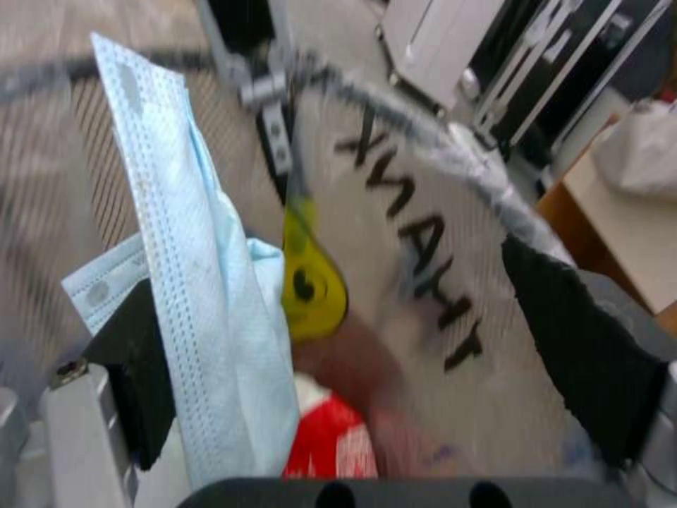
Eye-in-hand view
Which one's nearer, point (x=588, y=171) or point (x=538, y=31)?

That would be point (x=588, y=171).

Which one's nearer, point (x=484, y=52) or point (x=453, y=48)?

That would be point (x=453, y=48).

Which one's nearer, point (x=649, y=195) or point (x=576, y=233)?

That would be point (x=649, y=195).

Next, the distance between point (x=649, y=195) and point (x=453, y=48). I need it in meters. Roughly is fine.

Approximately 1.0 m.

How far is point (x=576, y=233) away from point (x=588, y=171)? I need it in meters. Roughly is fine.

Best guess: 0.2 m.

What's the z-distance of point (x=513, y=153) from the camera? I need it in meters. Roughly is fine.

2.0 m.

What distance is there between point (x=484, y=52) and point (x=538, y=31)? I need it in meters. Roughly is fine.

Somewhere around 0.6 m.

